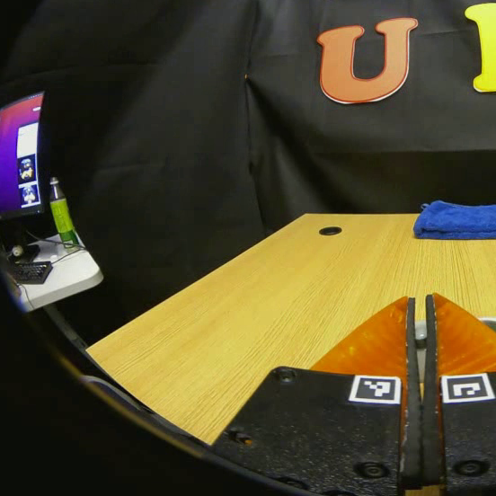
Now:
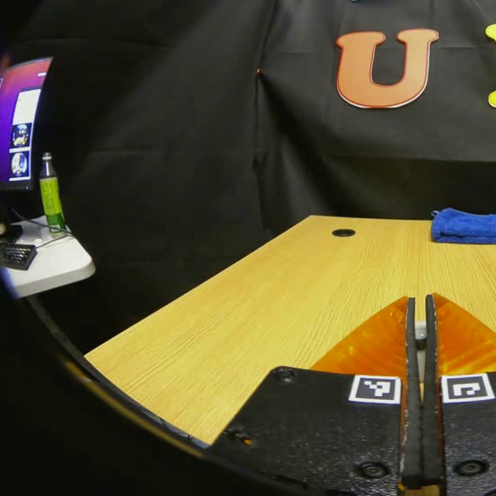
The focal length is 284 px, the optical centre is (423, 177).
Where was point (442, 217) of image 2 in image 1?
[429, 211]
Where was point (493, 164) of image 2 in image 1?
[483, 153]
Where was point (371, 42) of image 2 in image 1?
[351, 37]
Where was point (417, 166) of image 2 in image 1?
[404, 159]
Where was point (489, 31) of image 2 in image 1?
[468, 12]
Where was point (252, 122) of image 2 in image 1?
[245, 127]
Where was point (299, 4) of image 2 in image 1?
[279, 6]
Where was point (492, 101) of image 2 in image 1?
[478, 85]
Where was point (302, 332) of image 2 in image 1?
[261, 331]
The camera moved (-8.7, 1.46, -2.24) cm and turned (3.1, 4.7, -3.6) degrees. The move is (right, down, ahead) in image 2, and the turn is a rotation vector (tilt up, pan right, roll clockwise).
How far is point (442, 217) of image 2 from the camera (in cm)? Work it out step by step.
In image 1: (429, 211)
Lens distortion: too large to triangulate
Depth by eye ~ 64.9 cm
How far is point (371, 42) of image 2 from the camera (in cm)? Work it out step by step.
In image 1: (351, 37)
Lens distortion: too large to triangulate
Depth by eye ~ 74.3 cm
